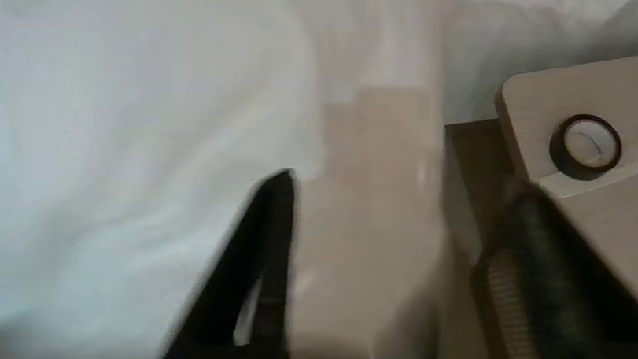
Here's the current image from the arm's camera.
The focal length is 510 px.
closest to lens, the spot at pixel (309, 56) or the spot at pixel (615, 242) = spot at pixel (309, 56)
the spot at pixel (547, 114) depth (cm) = 43.4
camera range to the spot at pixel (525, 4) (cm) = 42.5
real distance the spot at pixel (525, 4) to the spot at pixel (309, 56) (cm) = 20.9
